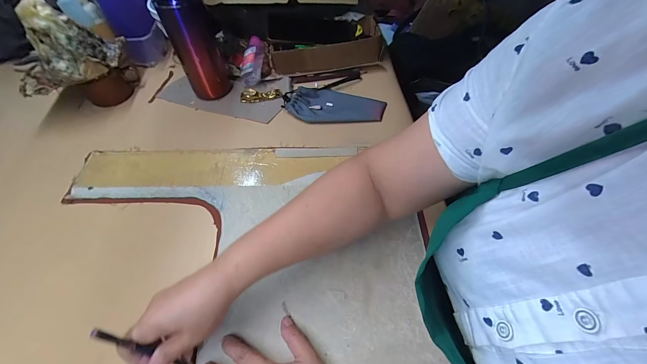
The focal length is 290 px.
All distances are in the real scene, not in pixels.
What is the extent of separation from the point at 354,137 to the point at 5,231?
55.1 centimetres

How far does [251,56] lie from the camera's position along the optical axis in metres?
0.559

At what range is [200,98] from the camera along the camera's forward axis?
0.565 meters

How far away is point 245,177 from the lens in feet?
1.485

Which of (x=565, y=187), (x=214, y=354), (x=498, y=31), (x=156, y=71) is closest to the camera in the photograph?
(x=565, y=187)

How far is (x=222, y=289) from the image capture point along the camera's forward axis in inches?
10.50

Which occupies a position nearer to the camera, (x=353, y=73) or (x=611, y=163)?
(x=611, y=163)

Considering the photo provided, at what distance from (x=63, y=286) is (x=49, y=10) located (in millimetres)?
405

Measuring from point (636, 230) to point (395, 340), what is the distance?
0.245 metres

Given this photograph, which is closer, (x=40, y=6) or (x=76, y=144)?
(x=40, y=6)

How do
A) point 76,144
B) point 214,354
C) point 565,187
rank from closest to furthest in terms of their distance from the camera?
point 565,187 < point 214,354 < point 76,144

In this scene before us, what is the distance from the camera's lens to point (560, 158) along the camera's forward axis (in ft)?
0.561

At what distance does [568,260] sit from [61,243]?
0.564 meters

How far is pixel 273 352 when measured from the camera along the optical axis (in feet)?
1.026

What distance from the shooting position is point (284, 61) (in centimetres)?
56.9

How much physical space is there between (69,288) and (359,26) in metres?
0.656

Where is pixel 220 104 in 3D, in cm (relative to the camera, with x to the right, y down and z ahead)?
(-19.9, -14.9, 55.4)

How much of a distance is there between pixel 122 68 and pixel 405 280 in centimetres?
60.8

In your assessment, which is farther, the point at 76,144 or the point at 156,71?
the point at 156,71

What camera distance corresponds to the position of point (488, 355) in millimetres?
220

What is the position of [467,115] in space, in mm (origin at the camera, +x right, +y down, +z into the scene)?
(111, -51, 220)

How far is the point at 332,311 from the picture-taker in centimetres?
33.9

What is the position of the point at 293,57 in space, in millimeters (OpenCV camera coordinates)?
(-60, -244, 561)
